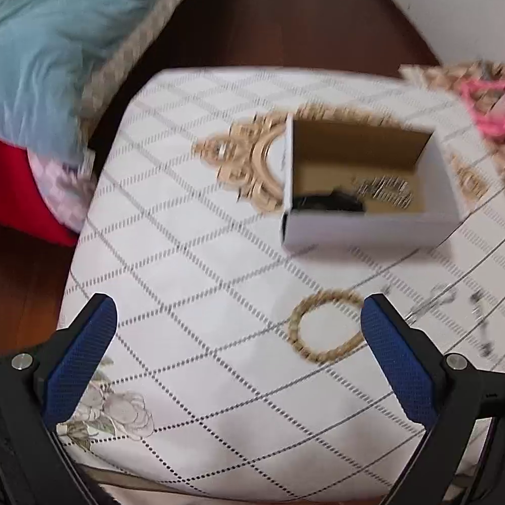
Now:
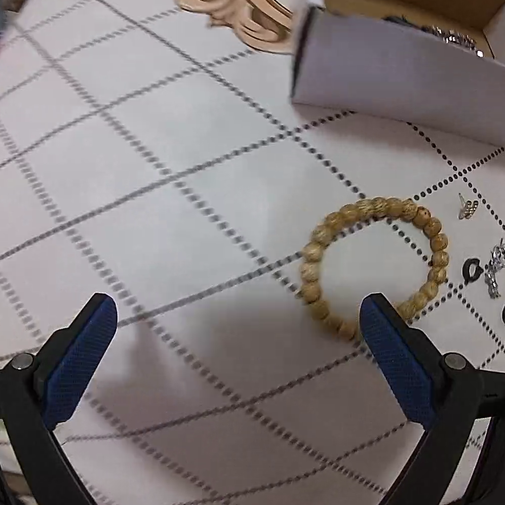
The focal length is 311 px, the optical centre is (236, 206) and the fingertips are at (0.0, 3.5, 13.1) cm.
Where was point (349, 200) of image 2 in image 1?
[314, 291]
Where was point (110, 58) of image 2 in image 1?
[182, 215]
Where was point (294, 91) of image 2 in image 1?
[283, 241]
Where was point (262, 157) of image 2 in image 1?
[269, 273]
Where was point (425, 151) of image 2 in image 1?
[360, 261]
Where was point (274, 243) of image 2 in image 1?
[276, 314]
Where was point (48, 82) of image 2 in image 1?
[144, 226]
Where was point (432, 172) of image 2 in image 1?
[364, 272]
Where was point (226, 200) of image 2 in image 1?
[252, 295]
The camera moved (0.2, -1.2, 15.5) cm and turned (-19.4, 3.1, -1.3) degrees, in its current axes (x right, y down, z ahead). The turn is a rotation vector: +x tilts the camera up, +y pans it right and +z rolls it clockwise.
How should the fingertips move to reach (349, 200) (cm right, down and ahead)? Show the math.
Match in image 1: (314, 291)
Lens distortion: small
With the camera's turn undone = (314, 291) rotated by (19.4, -3.1, 1.3) degrees = (293, 185)
Disparity in x = 293 - 349 = -56 px
Pixels from centre = 293 - 236 = 57 px
Depth = (focal length · move right - pixels from centre · move ahead) / disparity = (311 · 0.2 - 57 · 15.5) / (-56) = (62.2 - 883.5) / (-56) = -821.3 / (-56) = 14.7 cm
Right of the camera ≈ 5.6 cm
Down from the camera ≈ -0.3 cm
From the fingertips = (right, down, depth) - fingertips = (5.6, -0.3, 14.7) - (0.0, 3.5, 13.1) = (5.6, -3.8, 1.6) cm
Is that point where the fingertips would close? no
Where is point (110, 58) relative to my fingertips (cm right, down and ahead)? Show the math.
Match in image 1: (182, 215)
Lens distortion: too large to triangulate
Estimated depth ≈ 16.6 cm
Right of the camera ≈ -7.8 cm
Down from the camera ≈ -9.2 cm
From the fingertips = (right, down, depth) - fingertips = (-7.8, -9.2, 16.6) - (0.0, 3.5, 13.1) = (-7.8, -12.7, 3.5) cm
Is that point where the fingertips would close? no
